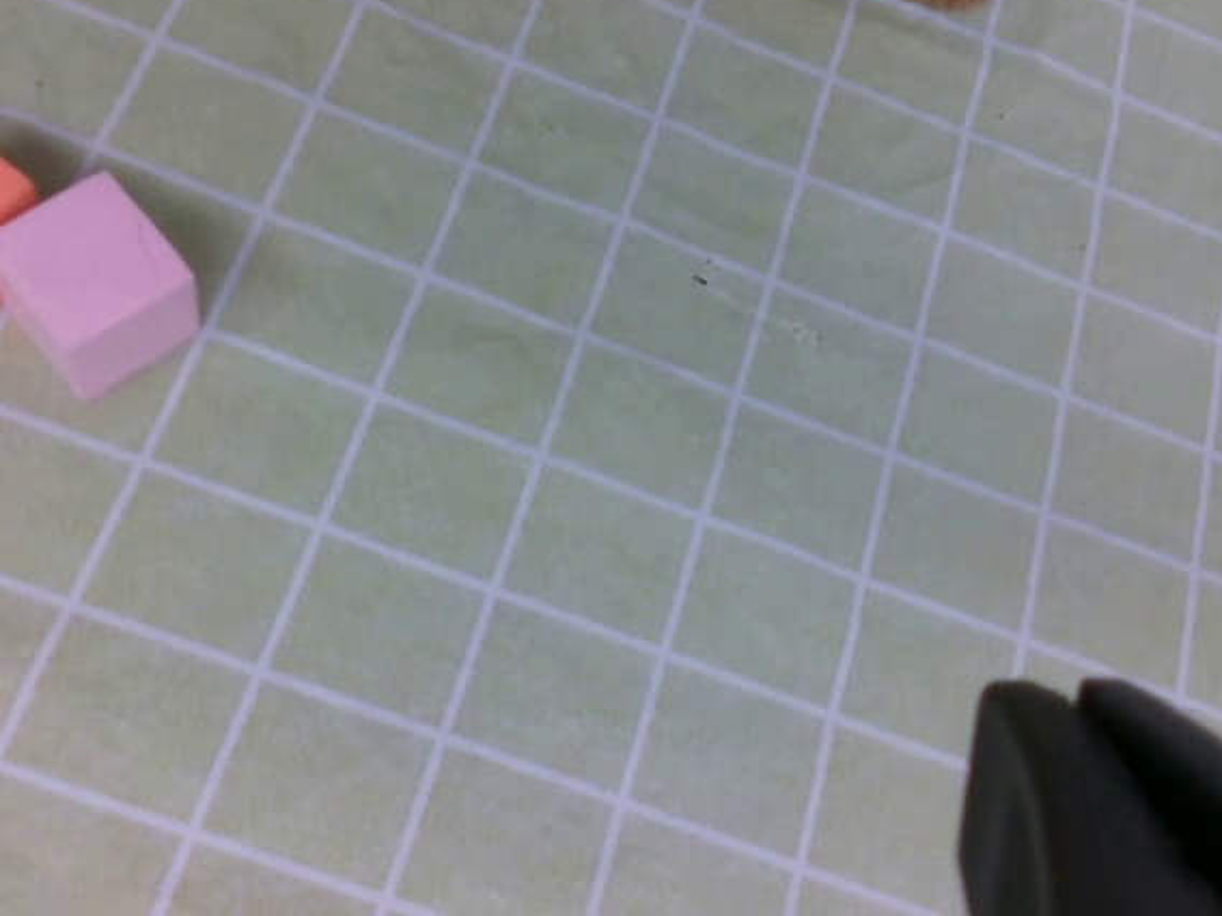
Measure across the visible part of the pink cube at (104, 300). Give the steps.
Real size ~ 4.9 cm
Opposite edges: (45, 202), (146, 368)
Apparent size = sqrt((146 - 45)**2 + (368 - 202)**2) = 194 px
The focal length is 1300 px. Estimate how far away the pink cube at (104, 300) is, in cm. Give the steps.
Distance = focal length * real size / apparent size = 1300 * 4.9 / 194 = 32.8 cm
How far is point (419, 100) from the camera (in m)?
0.397
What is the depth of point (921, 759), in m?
0.360
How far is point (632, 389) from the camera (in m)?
0.379
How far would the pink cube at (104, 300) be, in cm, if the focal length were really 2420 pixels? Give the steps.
Distance = focal length * real size / apparent size = 2420 * 4.9 / 194 = 61.1 cm
